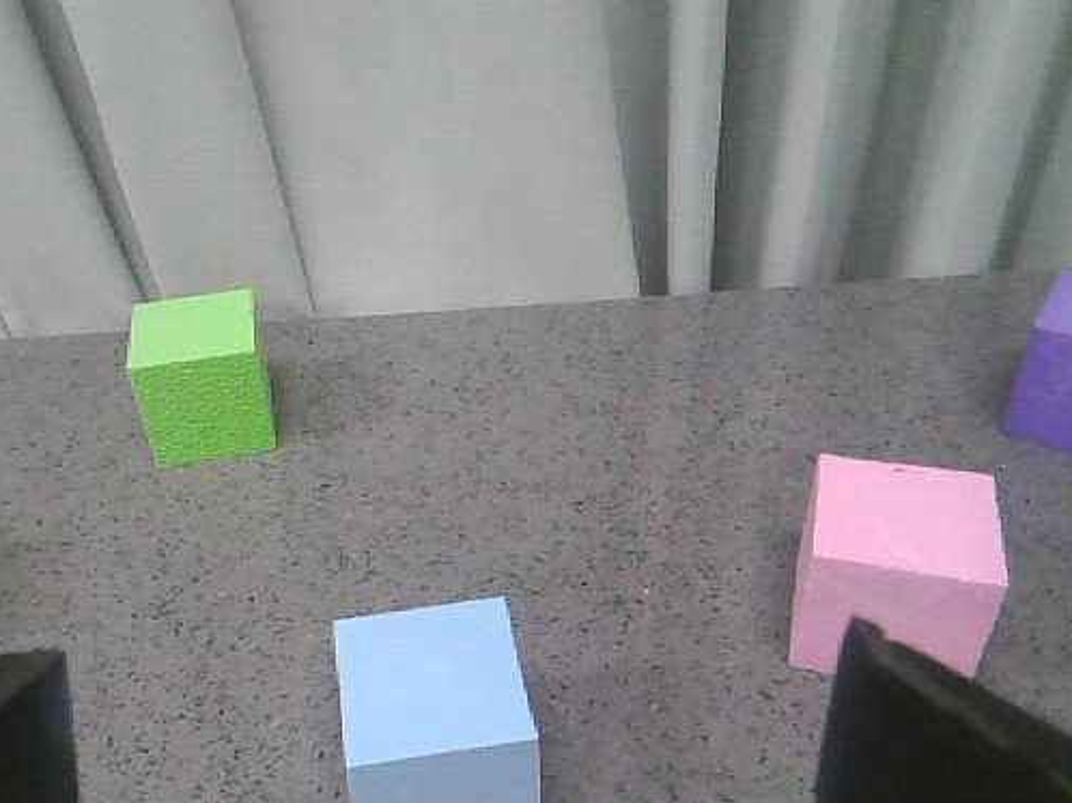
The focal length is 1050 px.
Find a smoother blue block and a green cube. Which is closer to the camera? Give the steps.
Smoother blue block: at (444, 769), depth ~ 32.0 cm
Green cube: at (194, 364), depth ~ 49.6 cm
Depths: 32.0 < 49.6
Closer to the camera: smoother blue block
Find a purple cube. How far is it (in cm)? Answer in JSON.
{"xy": [1070, 403], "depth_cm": 47.8}
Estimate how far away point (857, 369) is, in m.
0.555
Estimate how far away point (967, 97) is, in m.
0.573
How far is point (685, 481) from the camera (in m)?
0.494
